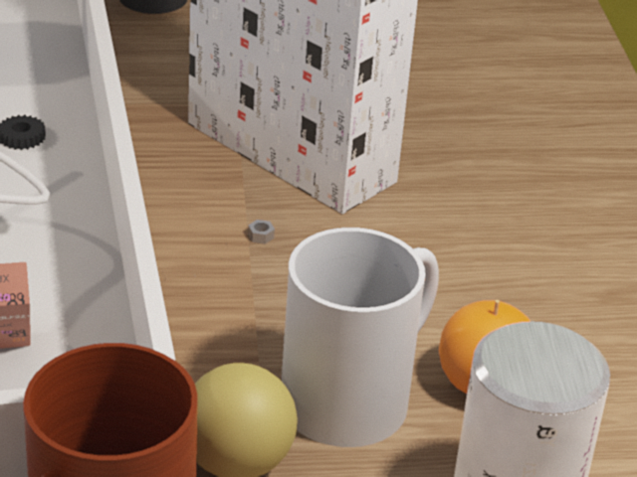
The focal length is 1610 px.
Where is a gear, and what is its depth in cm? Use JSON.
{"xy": [22, 132], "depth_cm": 119.0}
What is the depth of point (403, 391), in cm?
96.2
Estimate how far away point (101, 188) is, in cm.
115.6
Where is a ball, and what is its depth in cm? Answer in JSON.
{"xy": [243, 420], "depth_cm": 89.4}
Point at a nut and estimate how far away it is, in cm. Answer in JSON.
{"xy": [261, 232], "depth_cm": 111.7}
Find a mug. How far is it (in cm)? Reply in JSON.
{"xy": [350, 347], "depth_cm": 91.7}
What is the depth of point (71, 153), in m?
1.19
